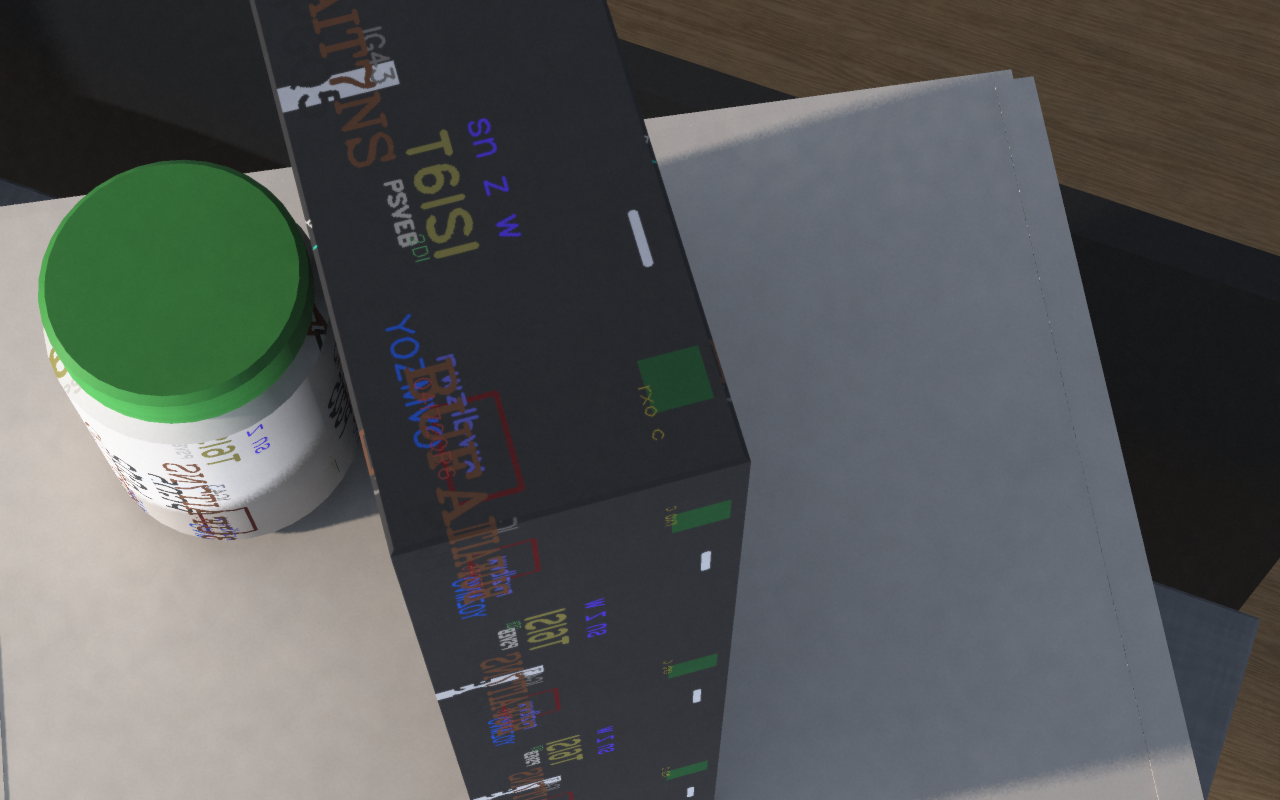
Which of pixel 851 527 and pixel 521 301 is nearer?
pixel 521 301

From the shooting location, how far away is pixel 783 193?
0.707 metres

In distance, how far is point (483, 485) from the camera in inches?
14.80

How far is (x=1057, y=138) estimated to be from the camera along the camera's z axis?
87.70 inches

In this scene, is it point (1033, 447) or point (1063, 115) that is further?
point (1063, 115)

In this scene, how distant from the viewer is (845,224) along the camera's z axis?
704mm

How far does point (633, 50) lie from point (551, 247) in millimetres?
664

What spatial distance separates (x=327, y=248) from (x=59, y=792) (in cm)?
30.3

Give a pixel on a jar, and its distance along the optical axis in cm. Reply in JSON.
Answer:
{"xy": [199, 348], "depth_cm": 58.2}

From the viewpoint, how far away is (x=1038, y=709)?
0.652 metres

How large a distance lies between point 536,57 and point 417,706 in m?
0.289

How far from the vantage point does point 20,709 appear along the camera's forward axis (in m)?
0.653

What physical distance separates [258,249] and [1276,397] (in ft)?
2.013

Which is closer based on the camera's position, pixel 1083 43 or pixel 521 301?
pixel 521 301

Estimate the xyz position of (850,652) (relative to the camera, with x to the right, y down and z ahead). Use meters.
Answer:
(0.056, 0.068, 0.658)

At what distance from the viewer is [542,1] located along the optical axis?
40.7 cm

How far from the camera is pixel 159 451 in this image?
0.600 metres

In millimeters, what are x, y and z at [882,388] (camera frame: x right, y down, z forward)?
(68, -3, 685)
